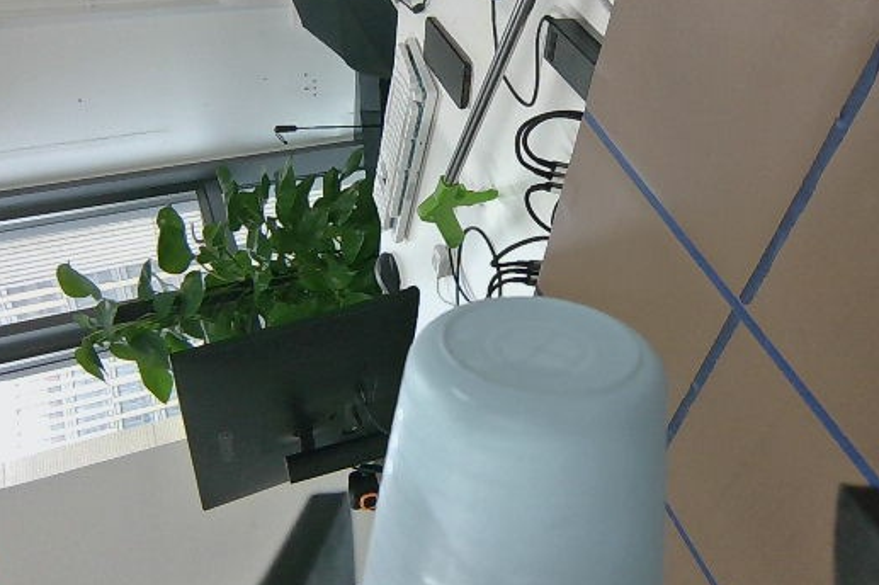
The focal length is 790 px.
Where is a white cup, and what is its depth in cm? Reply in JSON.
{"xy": [524, 485], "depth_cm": 15.0}
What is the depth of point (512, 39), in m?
0.858
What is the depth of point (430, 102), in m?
1.260
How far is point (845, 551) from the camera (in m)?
0.141
